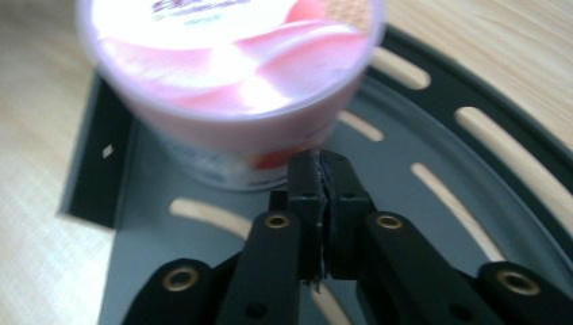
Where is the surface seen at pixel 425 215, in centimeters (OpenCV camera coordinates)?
(6.8, 2.6, 14.3)

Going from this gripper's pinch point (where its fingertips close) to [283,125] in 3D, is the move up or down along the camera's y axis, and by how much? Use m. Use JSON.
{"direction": "up", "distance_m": 0.018}

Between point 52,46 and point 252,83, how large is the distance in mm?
160

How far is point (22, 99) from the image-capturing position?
155mm

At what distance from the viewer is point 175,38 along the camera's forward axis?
0.085m

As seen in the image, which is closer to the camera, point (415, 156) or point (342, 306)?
point (342, 306)

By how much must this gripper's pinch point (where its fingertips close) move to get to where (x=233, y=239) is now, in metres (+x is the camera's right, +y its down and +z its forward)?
(-0.033, 0.028, 0.021)

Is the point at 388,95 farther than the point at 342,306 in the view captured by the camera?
Yes

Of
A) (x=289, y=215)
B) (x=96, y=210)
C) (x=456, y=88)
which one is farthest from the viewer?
(x=456, y=88)

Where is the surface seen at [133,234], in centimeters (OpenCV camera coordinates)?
(-6.8, 3.3, 13.1)

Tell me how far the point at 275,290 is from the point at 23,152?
0.160 meters

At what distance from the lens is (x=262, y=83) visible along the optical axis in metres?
0.084

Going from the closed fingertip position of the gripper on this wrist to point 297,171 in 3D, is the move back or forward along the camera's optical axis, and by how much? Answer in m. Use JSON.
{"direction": "back", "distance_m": 0.024}

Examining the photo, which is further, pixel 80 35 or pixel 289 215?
pixel 80 35

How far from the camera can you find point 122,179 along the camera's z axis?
5.38 inches

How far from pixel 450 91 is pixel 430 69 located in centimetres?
1.5

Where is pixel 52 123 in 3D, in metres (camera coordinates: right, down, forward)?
(-0.121, -0.020, 0.151)

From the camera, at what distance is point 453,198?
0.147 meters

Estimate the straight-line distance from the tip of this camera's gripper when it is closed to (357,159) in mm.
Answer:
49

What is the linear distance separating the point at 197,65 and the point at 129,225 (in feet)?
0.287

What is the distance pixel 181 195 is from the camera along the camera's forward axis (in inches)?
5.48

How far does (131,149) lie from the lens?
0.468ft

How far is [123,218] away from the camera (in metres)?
0.133

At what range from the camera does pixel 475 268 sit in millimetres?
135

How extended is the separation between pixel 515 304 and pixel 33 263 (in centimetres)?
16.7

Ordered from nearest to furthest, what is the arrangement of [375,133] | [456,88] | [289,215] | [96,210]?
[289,215]
[96,210]
[456,88]
[375,133]

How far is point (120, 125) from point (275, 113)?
0.087 m
